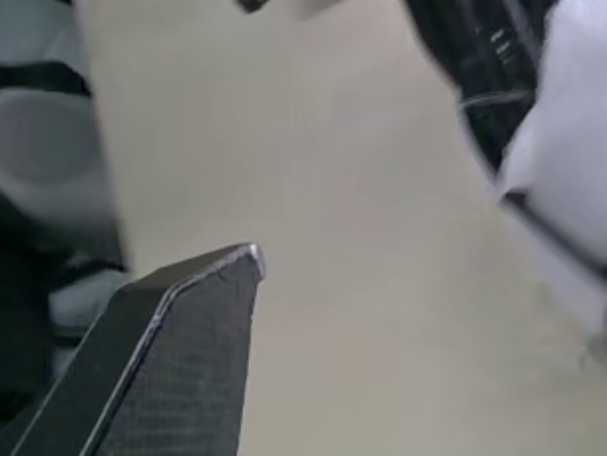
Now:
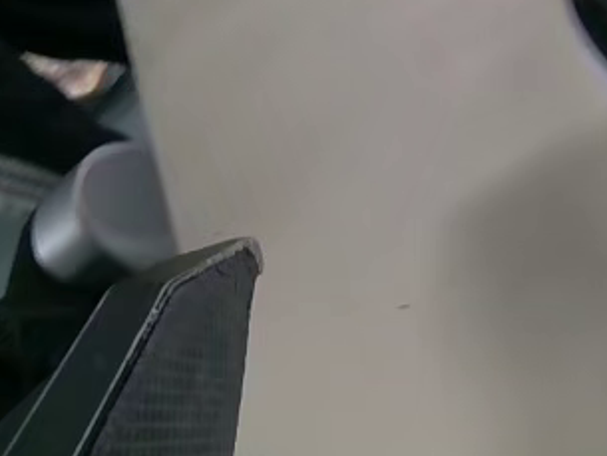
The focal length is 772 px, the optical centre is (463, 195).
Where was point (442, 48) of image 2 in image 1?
[356, 108]
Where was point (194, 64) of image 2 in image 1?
[141, 73]
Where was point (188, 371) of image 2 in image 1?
on the gripper
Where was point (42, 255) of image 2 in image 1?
out of view
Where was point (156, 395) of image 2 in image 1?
on the gripper
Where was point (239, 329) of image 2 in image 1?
on the gripper
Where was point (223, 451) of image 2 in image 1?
on the gripper
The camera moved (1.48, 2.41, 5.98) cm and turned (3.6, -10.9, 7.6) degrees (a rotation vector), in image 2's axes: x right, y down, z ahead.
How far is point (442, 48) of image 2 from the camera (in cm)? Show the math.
In image 1: (356, 108)
Lens distortion: small
Corrected for the turn = (356, 108) rotated by (-3.6, 10.9, -7.6) degrees = (496, 162)
Shift in y = 162 − 48 = 114 px
Pixels from centre = 162 − 195 = -33 px
Depth = (focal length × move down − pixels from centre × move ahead) / shift = (772 × 2.41 − (-33) × 5.98) / 114 = (1860.52 − (-197.34)) / 114 = 2057.86 / 114 = 18.1 cm
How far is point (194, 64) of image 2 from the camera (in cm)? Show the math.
In image 1: (141, 73)
Lens distortion: small
Corrected for the turn = (141, 73) rotated by (-3.6, 10.9, -7.6) degrees = (295, 159)
Shift in x = 295 − 194 = 101 px
Pixels from centre = 295 − 463 = -168 px
Depth = (focal length × move right − pixels from centre × move ahead) / shift = (772 × 1.48 − (-168) × 5.98) / 101 = (1142.56 − (-1004.64)) / 101 = 2147.2 / 101 = 21.3 cm
